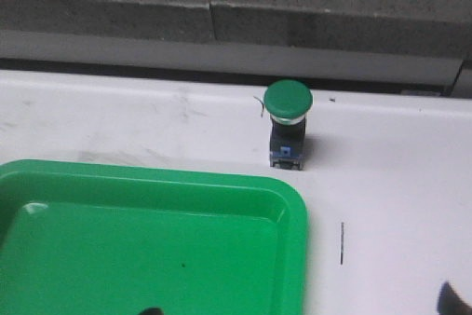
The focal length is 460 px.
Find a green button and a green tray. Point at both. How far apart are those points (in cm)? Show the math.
Green button: pixel (289, 98), depth ≈ 35.2 cm
Green tray: pixel (104, 242), depth ≈ 36.7 cm
Difference in the image plane ≈ 18.4 cm
Depth difference = 36.7 - 35.2 = 1.5 cm
Total distance = √(difference in the image plane² + depth difference²) = √(18.4² + 1.5²) = 18.5 cm
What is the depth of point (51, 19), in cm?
39.7
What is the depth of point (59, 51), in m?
0.445
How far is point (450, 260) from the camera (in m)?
0.369
